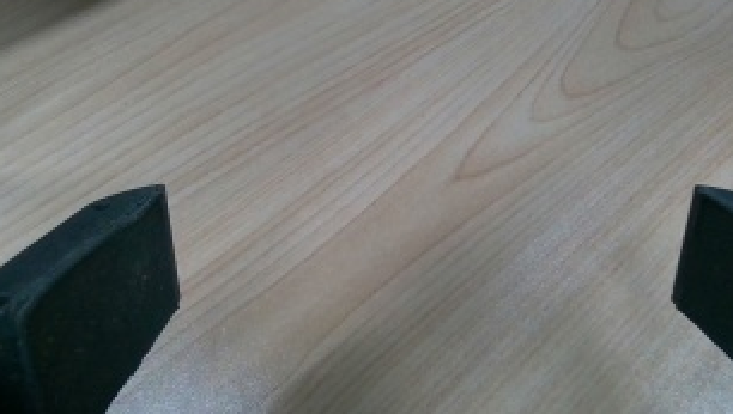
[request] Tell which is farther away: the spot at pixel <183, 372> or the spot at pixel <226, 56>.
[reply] spot at pixel <226, 56>
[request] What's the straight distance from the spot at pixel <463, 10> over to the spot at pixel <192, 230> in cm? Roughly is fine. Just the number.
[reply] 10
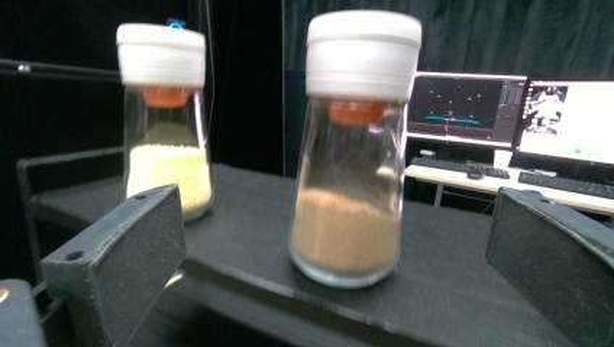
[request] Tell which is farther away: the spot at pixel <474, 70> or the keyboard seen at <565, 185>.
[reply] spot at pixel <474, 70>
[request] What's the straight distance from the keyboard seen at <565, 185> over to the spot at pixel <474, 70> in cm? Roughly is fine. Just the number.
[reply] 110
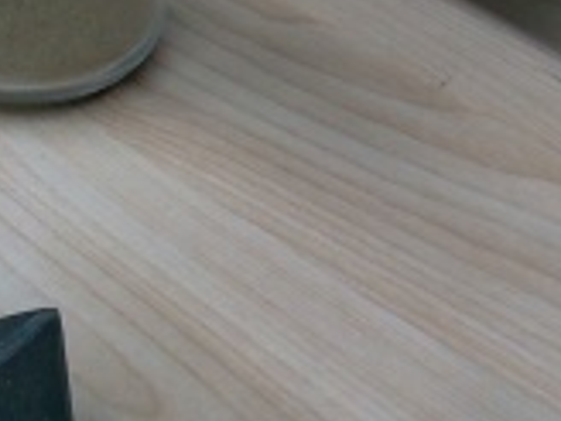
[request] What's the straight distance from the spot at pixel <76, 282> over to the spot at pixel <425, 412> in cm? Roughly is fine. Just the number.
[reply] 7
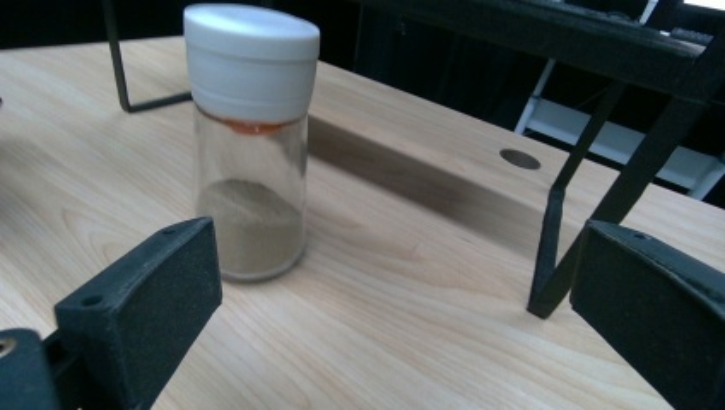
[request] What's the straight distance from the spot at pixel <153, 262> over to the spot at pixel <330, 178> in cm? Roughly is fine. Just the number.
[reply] 23
